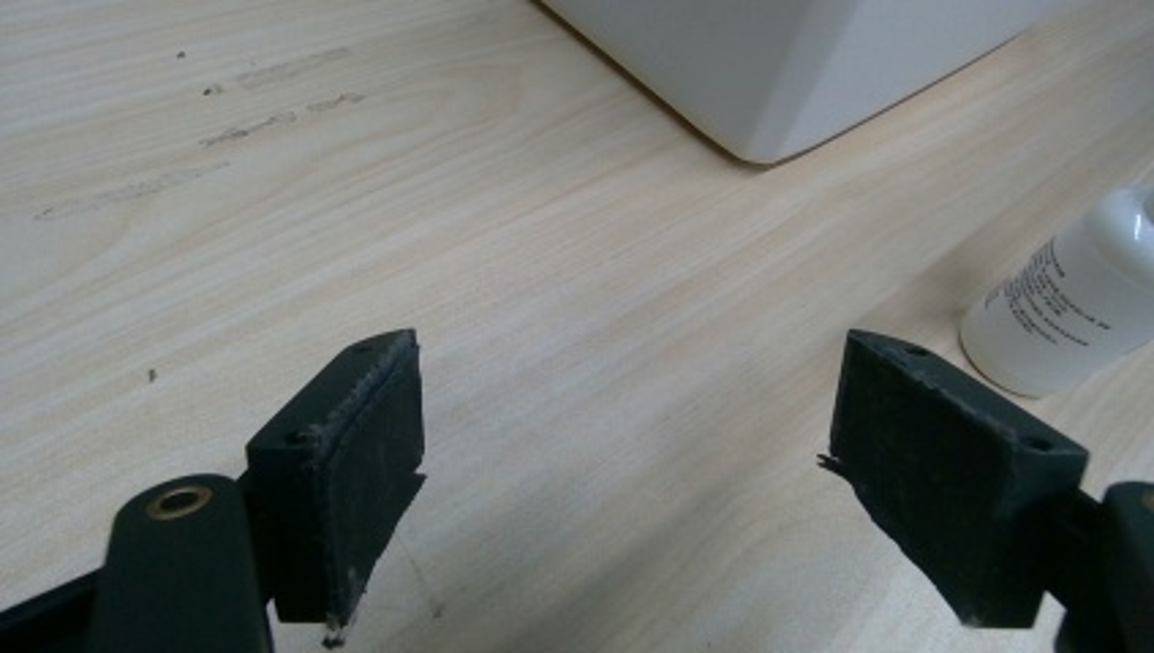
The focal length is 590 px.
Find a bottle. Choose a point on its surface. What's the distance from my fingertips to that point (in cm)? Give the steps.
Where the fingertips would meet: at (627, 365), depth ≈ 11.4 cm
Bottle: at (1062, 316), depth ≈ 14.0 cm
Forward = object depth − fingertip depth = 14.0 − 11.4 = 2.6 cm
Right of the fingertips ≈ 10.6 cm
Down from the fingertips ≈ -1.0 cm
Straight-line distance = √(forward² + right² + down²) = √(2.6² + 10.6² + (-1.0)²) = 11.0 cm
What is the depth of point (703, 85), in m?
0.192
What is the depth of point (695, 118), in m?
0.201
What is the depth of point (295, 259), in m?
0.161
